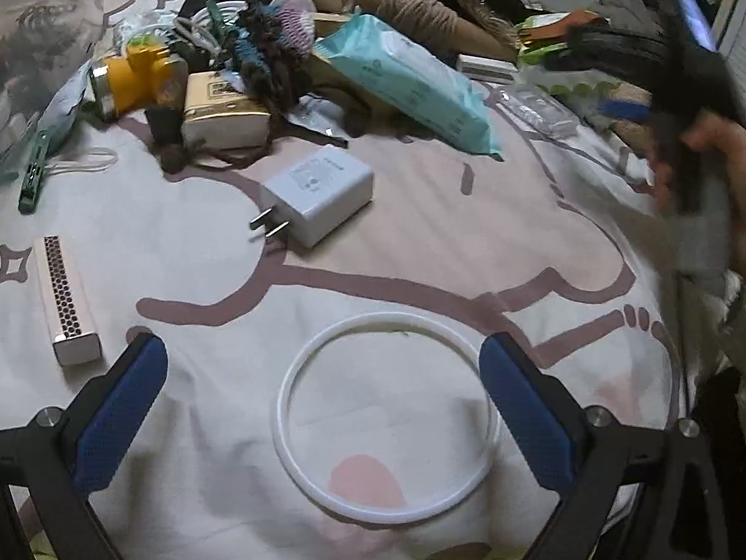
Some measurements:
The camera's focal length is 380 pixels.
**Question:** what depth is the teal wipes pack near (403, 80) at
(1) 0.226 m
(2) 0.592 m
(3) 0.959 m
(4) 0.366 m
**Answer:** (1)

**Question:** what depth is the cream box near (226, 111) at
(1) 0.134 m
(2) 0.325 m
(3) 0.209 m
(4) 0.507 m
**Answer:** (3)

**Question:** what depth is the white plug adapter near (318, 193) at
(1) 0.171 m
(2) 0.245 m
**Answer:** (1)

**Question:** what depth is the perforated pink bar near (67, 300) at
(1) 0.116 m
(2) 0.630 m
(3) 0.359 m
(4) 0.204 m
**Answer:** (1)

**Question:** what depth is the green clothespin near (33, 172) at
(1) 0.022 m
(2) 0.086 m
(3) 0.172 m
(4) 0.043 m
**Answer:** (3)

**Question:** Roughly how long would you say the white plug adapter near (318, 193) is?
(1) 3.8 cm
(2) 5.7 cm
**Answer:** (2)

